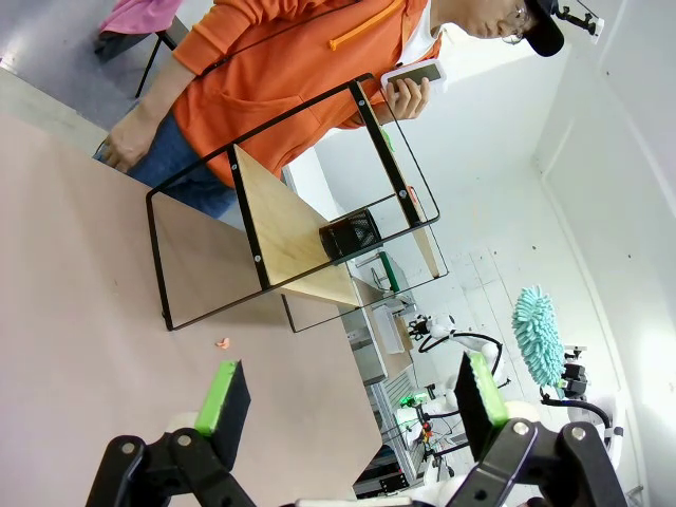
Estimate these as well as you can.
(1) How distant is the shelf near (284,227) from pixel (585,339)? Round it.
Solution: roughly 3.6 m
(2) How much distance separates the camera from the shelf near (284,227)? Round it.
Solution: roughly 0.5 m
(3) Okay, pixel (585,339) versus pixel (604,108): which one's closer to the camera?
Solution: pixel (604,108)
(4) For this image, determine the depth of pixel (638,425). Round it.
Solution: roughly 2.7 m
(5) Quick one: depth of pixel (464,141)? Round it.
Solution: roughly 2.6 m
